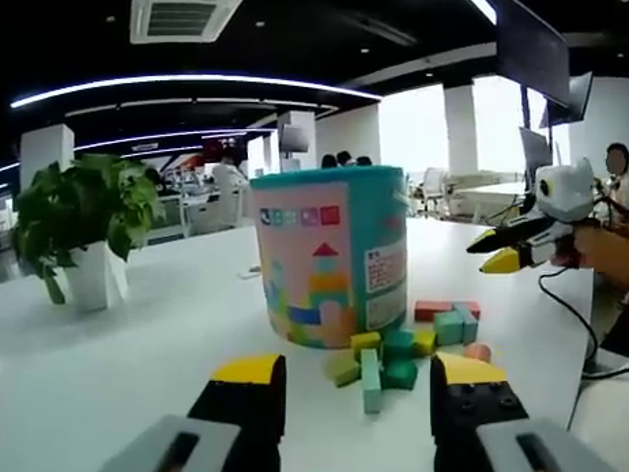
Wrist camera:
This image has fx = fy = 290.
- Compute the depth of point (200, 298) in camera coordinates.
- I'd say 49.6 cm.
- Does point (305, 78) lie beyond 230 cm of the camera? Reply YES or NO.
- YES
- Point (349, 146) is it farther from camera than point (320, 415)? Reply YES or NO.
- YES
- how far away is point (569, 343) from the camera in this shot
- That's 22.1 cm.
